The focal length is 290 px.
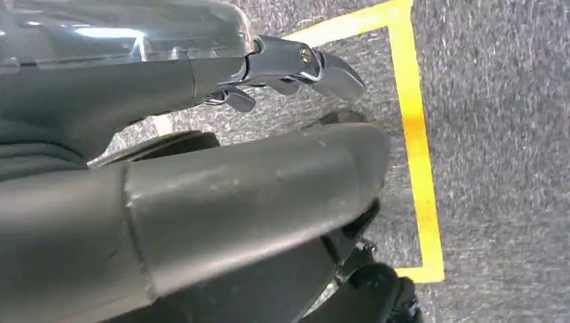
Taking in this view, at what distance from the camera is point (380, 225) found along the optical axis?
2.412ft
